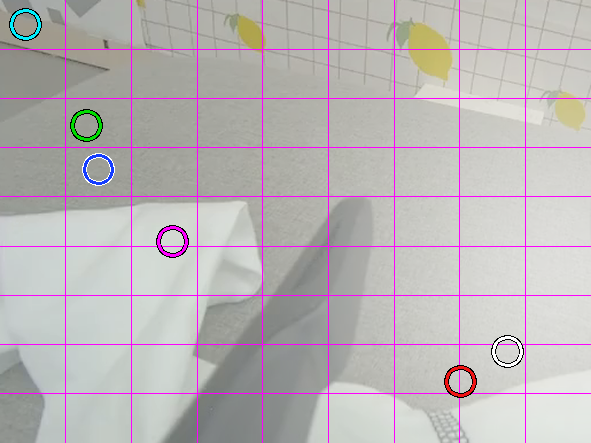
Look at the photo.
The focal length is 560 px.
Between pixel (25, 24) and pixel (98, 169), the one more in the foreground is pixel (98, 169).
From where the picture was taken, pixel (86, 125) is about 0.420 m away.
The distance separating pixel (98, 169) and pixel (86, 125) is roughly 0.062 m.
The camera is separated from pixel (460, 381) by 0.225 m.
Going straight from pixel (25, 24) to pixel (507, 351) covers 1.337 m.
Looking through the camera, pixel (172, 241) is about 0.263 m away.
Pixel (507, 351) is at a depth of 0.234 m.
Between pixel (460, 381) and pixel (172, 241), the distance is 0.135 m.
